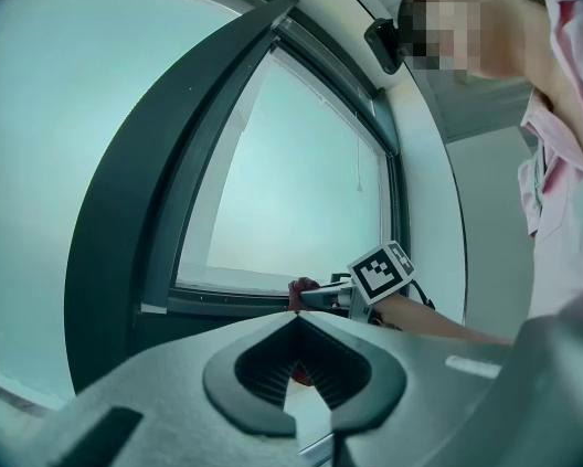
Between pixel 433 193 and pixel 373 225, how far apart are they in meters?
0.357

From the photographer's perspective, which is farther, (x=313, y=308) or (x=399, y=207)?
(x=399, y=207)

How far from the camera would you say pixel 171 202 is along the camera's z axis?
7.22 inches

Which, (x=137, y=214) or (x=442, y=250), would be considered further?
(x=442, y=250)

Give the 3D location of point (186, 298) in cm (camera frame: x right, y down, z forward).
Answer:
(-14.6, 9.0, 20.0)

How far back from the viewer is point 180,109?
16.7 cm

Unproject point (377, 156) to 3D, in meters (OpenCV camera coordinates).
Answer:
(0.466, -0.423, 0.804)

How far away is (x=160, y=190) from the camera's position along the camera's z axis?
0.170m

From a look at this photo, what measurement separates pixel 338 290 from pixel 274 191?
264 millimetres

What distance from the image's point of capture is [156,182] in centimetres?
15.3

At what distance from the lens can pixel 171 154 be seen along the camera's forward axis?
16.8 cm

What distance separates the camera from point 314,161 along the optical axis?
48.6 centimetres

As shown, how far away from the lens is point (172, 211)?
0.601 feet

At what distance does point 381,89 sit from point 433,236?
1.128 meters

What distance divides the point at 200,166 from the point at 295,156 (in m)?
0.297

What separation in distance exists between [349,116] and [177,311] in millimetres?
834

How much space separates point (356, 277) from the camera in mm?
217

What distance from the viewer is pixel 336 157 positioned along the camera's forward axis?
56.2cm

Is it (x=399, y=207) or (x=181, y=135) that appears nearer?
(x=181, y=135)

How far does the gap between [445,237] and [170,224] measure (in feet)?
3.028

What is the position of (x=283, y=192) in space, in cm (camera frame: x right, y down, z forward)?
(-2.1, -10.2, 40.6)

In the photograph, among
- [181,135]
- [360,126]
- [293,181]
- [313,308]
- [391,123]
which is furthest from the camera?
[391,123]

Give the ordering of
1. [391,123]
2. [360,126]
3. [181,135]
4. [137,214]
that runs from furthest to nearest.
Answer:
[391,123]
[360,126]
[181,135]
[137,214]
